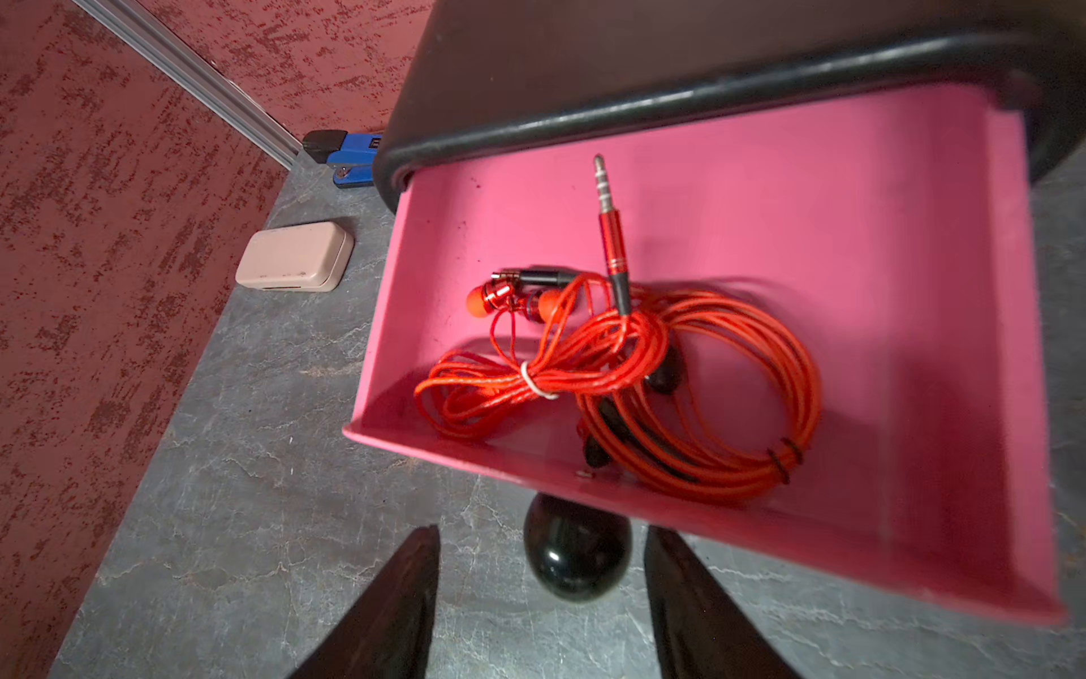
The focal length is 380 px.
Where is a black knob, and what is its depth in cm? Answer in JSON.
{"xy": [578, 541], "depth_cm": 10.9}
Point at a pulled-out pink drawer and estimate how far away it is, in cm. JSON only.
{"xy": [850, 208], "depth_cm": 11.0}
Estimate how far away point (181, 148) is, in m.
0.515
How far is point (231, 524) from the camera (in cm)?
36.7
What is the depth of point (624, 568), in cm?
11.3
